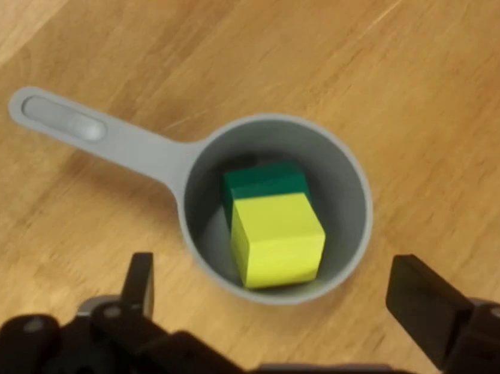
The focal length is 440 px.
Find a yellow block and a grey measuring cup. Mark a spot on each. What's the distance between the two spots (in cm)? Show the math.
Yellow block: at (278, 232), depth ≈ 18.9 cm
Grey measuring cup: at (262, 138), depth ≈ 21.1 cm
Difference in the image plane ≈ 4.5 cm
Depth difference = 21.1 - 18.9 = 2.2 cm
Total distance = √(difference in the image plane² + depth difference²) = √(4.5² + 2.2²) = 5.0 cm
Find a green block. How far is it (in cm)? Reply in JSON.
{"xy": [275, 178], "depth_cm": 21.5}
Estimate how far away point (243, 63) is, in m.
0.26
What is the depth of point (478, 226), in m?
0.26
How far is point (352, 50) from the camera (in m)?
0.27
